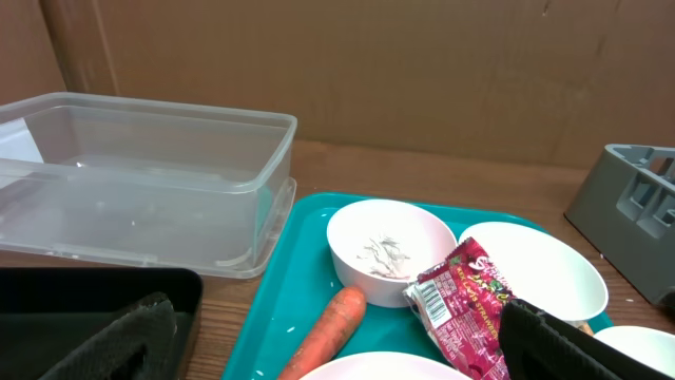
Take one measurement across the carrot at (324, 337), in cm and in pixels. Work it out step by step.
Physical size ~ 2.4 cm
Edges: (312, 329), (340, 348)
Size in the image = sqrt((340 - 312)**2 + (348 - 329)**2) = 34 px
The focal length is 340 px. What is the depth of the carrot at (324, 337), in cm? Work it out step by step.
Distance = focal length * physical size / size in the image = 340 * 2.4 / 34 = 24.0 cm
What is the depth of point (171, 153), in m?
0.451
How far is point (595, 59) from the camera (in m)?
0.513
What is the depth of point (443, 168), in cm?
55.8
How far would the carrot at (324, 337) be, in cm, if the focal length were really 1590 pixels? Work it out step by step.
Distance = focal length * physical size / size in the image = 1590 * 2.4 / 34 = 112.2 cm
